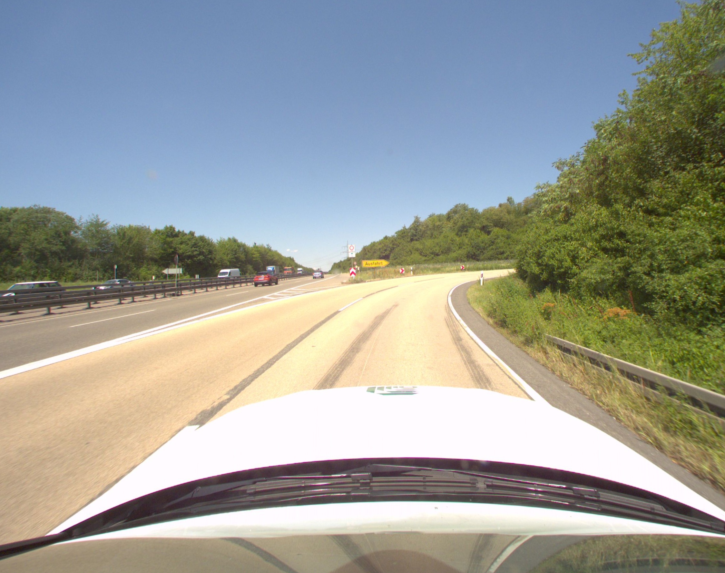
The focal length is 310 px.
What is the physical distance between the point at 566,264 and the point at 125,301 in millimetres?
23386

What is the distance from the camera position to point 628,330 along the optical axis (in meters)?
6.15

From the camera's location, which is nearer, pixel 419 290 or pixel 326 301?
pixel 326 301

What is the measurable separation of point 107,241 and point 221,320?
238 ft

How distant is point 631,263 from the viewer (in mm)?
7437

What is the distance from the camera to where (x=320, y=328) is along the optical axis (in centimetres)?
780

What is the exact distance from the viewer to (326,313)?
1014cm

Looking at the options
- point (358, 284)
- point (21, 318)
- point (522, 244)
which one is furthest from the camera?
point (358, 284)

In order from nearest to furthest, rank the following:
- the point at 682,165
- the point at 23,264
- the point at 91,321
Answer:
the point at 682,165
the point at 91,321
the point at 23,264

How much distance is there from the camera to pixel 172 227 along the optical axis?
80.3 metres

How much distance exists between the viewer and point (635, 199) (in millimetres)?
7338

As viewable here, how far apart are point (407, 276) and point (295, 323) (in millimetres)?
25552

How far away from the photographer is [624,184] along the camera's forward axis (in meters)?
8.57

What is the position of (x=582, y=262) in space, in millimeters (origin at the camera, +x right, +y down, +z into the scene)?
(6658, -703, 8865)

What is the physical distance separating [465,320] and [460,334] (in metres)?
1.78

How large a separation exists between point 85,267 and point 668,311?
82.7 meters

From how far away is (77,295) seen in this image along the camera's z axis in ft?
61.0

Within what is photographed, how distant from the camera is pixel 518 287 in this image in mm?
14445

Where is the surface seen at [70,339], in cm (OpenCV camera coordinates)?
(-665, 117, 786)

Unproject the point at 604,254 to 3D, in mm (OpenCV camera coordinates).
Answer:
(7487, -960, 9012)

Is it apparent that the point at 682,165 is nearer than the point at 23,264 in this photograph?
Yes

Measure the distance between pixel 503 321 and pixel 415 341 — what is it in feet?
9.68

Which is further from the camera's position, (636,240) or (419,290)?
(419,290)
